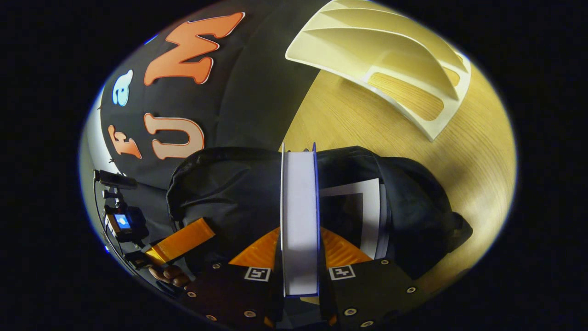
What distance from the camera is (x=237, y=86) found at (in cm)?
38.7

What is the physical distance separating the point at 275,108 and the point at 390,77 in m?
0.432

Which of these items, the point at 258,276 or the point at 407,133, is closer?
the point at 258,276

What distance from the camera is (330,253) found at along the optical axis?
3.56 inches

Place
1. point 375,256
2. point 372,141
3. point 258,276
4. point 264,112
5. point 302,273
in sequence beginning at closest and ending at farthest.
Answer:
point 258,276, point 302,273, point 375,256, point 372,141, point 264,112

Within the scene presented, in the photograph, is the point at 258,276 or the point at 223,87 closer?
the point at 258,276

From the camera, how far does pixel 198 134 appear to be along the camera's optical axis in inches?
19.36

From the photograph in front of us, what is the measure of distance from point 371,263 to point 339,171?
0.167m

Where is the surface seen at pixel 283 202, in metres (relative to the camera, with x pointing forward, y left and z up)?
(0.120, 0.010, -0.030)

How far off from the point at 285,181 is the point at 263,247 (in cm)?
6.6

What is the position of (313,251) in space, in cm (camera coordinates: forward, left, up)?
(10.4, -1.5, -7.6)

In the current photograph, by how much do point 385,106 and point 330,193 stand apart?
7.73 inches

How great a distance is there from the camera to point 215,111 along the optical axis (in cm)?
43.8

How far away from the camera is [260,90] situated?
16.88 inches

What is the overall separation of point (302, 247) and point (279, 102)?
53.4 centimetres

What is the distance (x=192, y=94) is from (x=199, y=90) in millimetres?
28

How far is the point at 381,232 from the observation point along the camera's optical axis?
0.139 m

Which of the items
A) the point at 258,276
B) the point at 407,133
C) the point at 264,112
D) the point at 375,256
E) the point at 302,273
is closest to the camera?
the point at 258,276

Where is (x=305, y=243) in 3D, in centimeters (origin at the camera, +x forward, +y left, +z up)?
(10.8, -0.8, -6.8)

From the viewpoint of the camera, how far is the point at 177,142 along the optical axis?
0.473 m

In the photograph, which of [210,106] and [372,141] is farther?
[210,106]

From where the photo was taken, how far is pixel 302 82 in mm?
445

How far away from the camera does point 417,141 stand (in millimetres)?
150
